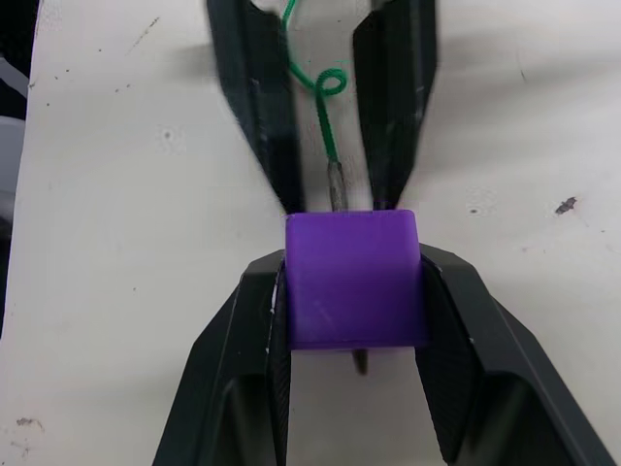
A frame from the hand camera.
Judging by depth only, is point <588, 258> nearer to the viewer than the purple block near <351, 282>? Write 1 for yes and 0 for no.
0

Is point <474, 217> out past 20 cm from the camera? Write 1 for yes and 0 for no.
0

